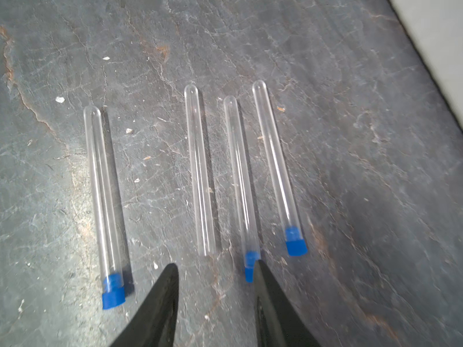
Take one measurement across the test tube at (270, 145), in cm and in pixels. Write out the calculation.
Actual size ≈ 16.0 cm
Edge pixels: (255, 82), (298, 255)
Size in the image = √((298 - 255)² + (255 - 82)²) = 178 px
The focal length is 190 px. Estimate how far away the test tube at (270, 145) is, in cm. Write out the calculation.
Depth = focal length · actual size / size in the image = 190 · 16.0 / 178 = 17.1 cm
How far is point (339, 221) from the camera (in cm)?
18.8
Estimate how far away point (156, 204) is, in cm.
17.5
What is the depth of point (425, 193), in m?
0.204
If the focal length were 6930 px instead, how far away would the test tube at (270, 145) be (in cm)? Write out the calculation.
Depth = focal length · actual size / size in the image = 6930 · 16.0 / 178 = 622.9 cm
